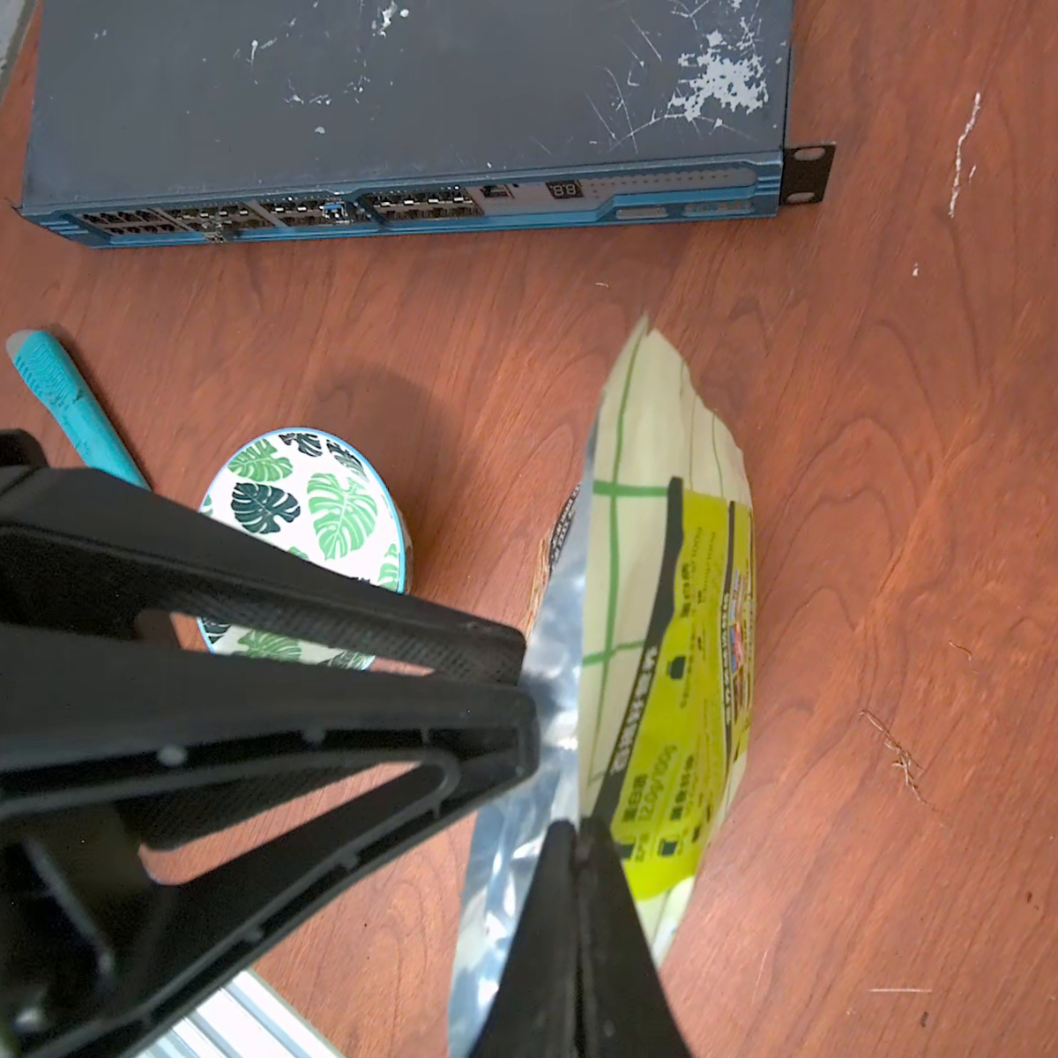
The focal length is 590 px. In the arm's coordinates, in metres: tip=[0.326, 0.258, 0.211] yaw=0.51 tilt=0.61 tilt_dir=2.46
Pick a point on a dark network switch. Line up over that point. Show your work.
Dark network switch: pixel (398, 111)
Where the gripper would land: (693, 674)
Error right in the picture ~ -0.138 m
Error up in the picture ~ 0.257 m
Picture right, in the arm's axes = (cos(yaw), sin(yaw)) = (cos(0.51), sin(0.51)) = (0.873, 0.488)
Picture up, in the arm's axes = (-sin(yaw), cos(yaw)) = (-0.488, 0.873)
Move = error right * picture right + error up * picture up = -0.138 * (0.873, 0.488) + 0.257 * (-0.488, 0.873) = (-0.246, 0.157) m
Target = tip + move = (0.326, 0.258) + (-0.246, 0.157) = (0.080, 0.415) m
Length of the move = sqrt((-0.246)**2 + 0.157**2) = 0.292 m
Lined up before the move (within 0.02 m)? 0.292 >= 0.02, so no
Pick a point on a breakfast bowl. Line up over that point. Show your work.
Breakfast bowl: pixel (308, 505)
Where the gripper would land: (693, 674)
Error right in the picture ~ -0.206 m
Error up in the picture ~ 0.078 m
Picture right, in the arm's axes = (cos(yaw), sin(yaw)) = (cos(0.51), sin(0.51)) = (0.873, 0.488)
Picture up, in the arm's axes = (-sin(yaw), cos(yaw)) = (-0.488, 0.873)
Move = error right * picture right + error up * picture up = -0.206 * (0.873, 0.488) + 0.078 * (-0.488, 0.873) = (-0.218, -0.032) m
Target = tip + move = (0.326, 0.258) + (-0.218, -0.032) = (0.108, 0.226) m
Length of the move = sqrt((-0.218)**2 + (-0.032)**2) = 0.220 m
Lined up before the move (within 0.02 m)? 0.220 >= 0.02, so no
